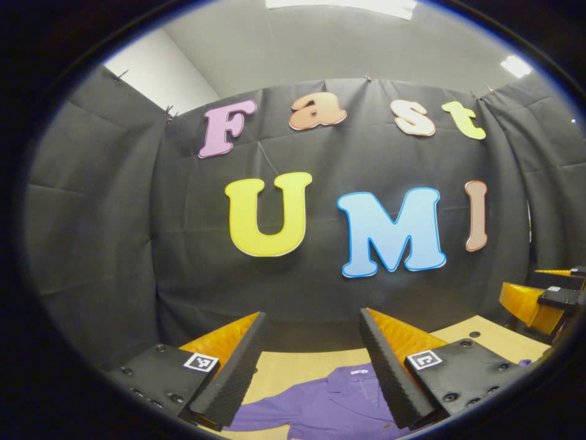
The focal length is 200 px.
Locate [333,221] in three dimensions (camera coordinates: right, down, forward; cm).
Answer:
(14.5, 0.6, 69.0)

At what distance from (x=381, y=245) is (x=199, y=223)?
2.516 ft

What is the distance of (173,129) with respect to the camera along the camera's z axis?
949 mm

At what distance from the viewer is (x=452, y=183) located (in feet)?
1.96

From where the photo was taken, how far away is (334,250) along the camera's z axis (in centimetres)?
67.2

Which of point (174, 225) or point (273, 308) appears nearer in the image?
point (273, 308)

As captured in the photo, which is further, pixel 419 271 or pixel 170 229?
pixel 170 229

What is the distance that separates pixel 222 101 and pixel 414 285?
148.0cm

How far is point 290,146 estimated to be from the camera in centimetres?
80.1

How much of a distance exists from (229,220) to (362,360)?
82.5cm

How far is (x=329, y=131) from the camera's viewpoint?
0.77 metres

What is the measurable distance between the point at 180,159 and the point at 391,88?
4.037 ft

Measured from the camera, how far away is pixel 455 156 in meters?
0.60

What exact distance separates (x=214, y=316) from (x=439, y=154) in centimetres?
129.7

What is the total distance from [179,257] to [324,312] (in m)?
0.71

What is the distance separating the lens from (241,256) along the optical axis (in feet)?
2.46

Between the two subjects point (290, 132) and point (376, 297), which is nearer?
point (376, 297)

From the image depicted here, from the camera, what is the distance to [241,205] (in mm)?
794

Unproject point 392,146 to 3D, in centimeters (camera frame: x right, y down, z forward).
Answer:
(40.3, -35.1, 67.7)

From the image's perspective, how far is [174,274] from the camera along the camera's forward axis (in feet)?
2.68

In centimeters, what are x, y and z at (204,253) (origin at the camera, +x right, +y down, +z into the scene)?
(-39.8, 16.4, 79.5)
